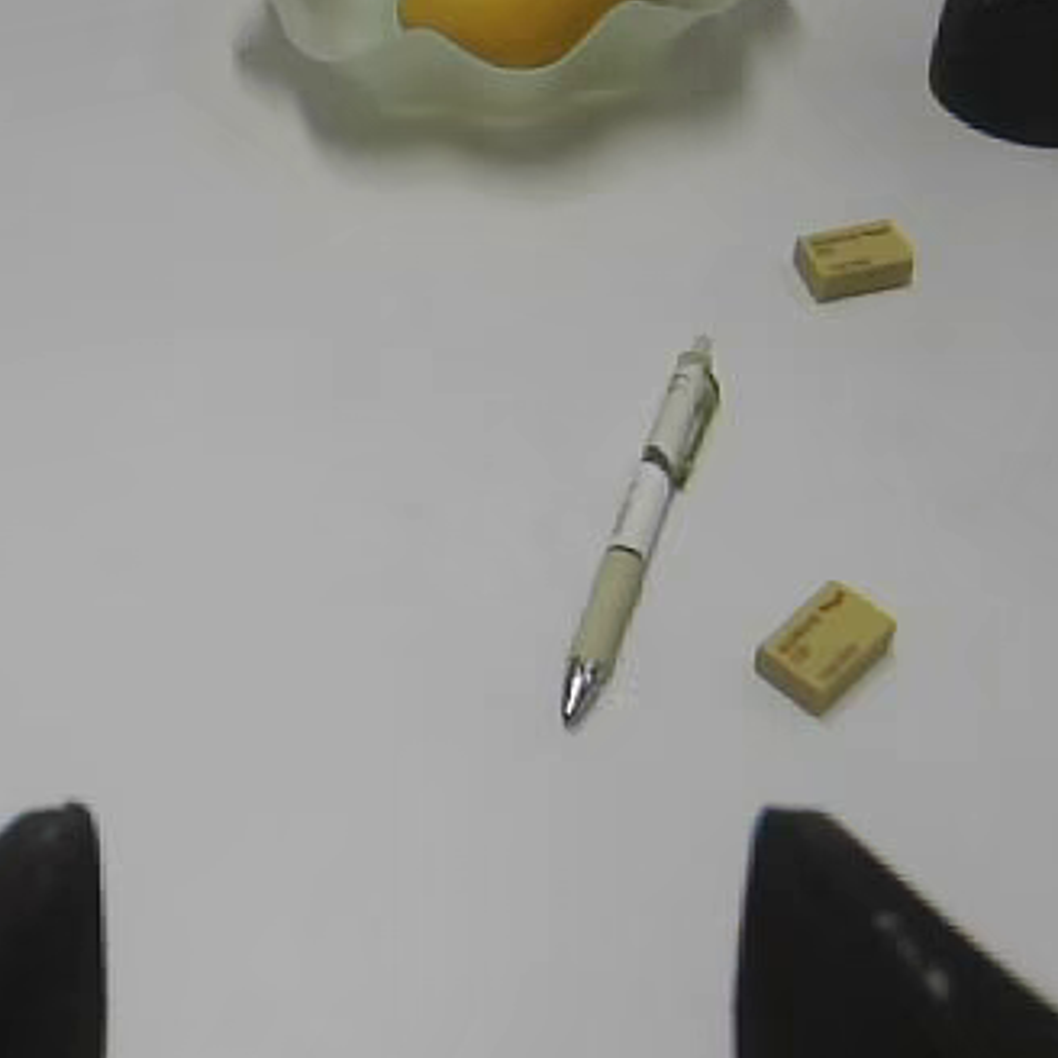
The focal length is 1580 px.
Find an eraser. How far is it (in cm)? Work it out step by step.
Position in the image: (814, 659)
Edges: (794, 615), (855, 676)
Span in the image = sqrt((855 - 794)^2 + (676 - 615)^2) = 86 px
Physical span ≈ 2.1 cm
Distance = focal length * physical span / span in the image = 1580 * 2.1 / 86 = 38.6 cm
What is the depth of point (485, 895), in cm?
36.4
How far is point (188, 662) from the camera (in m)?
0.41
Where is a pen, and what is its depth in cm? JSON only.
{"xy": [691, 391], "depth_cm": 46.1}
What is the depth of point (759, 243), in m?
0.52
